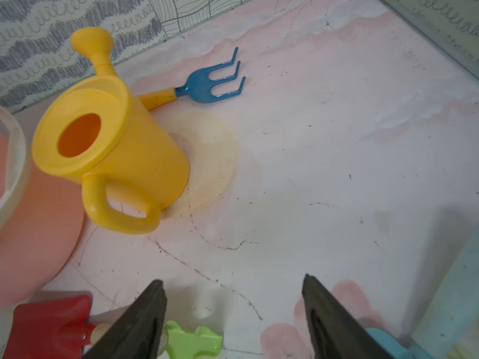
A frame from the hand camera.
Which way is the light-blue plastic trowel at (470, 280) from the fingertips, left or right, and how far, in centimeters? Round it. 17 to the right
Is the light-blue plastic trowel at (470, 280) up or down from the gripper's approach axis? down
